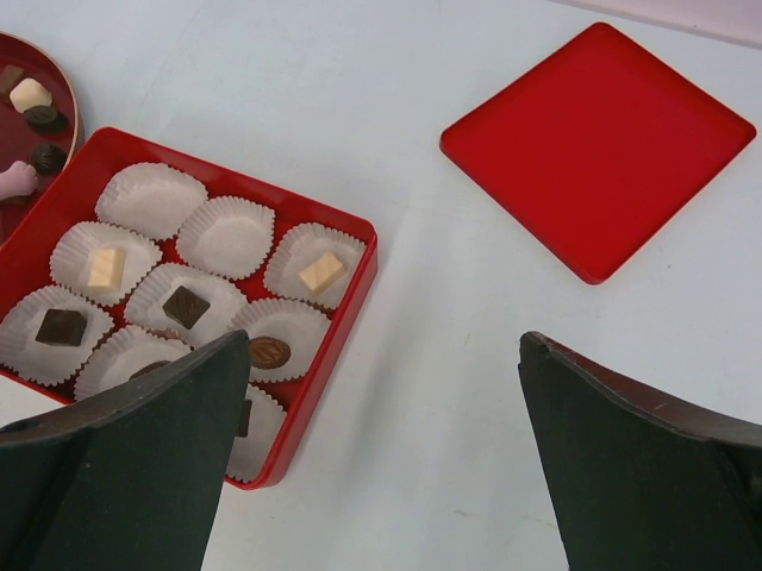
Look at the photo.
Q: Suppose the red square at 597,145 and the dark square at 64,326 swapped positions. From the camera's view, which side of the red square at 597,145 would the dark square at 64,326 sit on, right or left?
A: Right
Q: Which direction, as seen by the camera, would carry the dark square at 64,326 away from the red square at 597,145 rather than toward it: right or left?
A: Left
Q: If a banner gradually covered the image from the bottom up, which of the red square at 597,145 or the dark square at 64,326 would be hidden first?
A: The dark square
